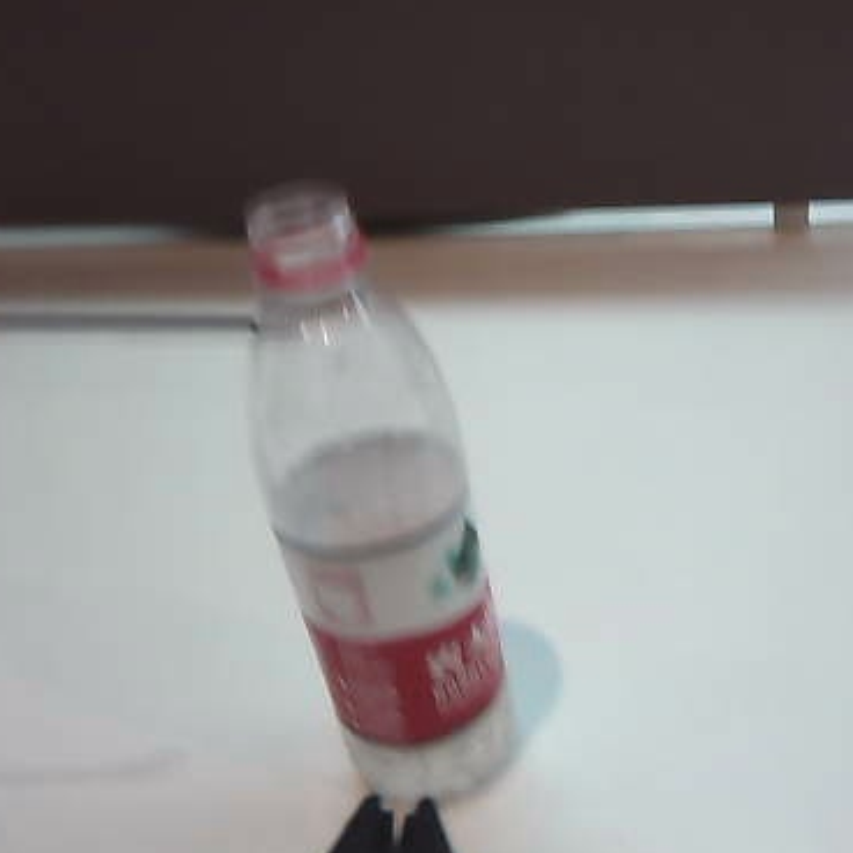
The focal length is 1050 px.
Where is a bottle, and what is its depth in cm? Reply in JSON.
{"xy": [358, 455], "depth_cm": 30.0}
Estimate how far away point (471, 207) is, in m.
0.771
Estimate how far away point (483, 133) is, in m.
0.729
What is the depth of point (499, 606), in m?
0.467
